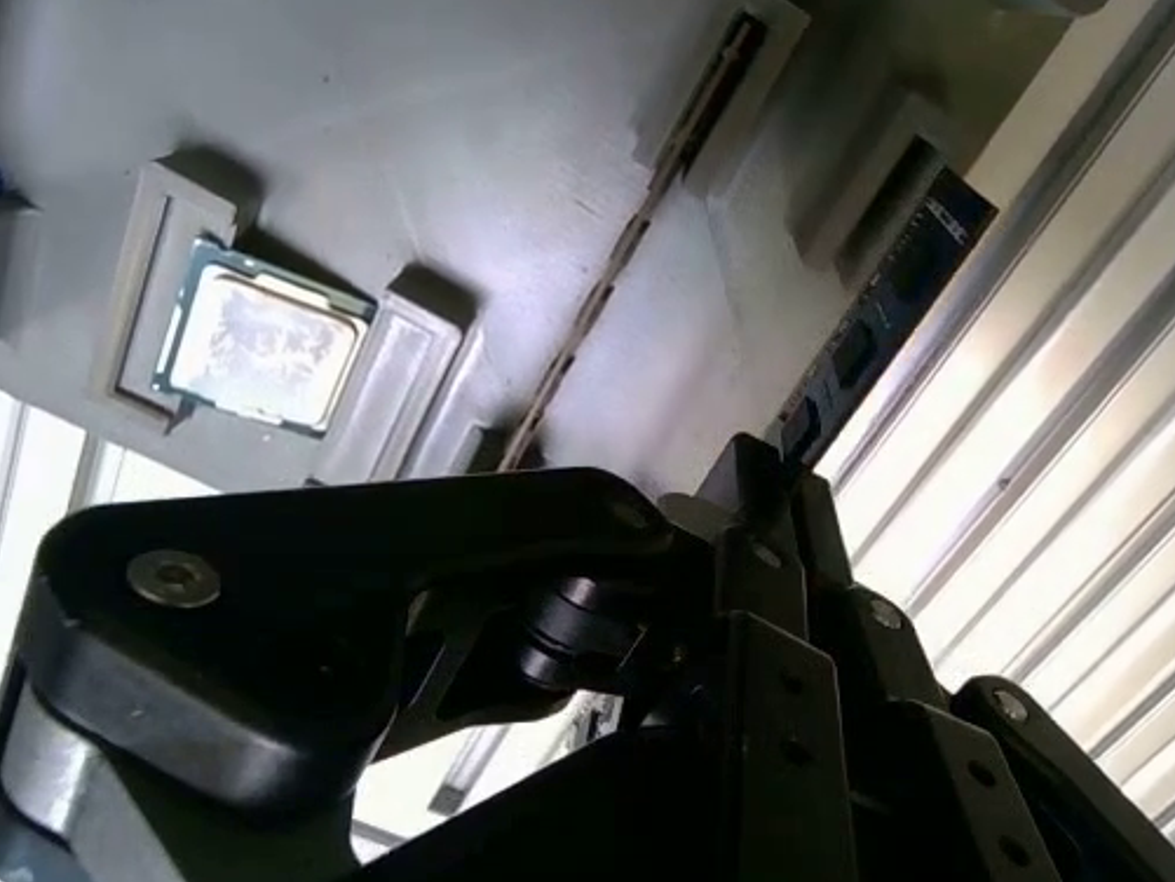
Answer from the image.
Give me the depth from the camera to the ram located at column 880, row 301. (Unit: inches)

It's 5.5 inches away.

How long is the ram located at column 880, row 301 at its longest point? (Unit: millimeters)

Roughly 49 millimeters at its longest.

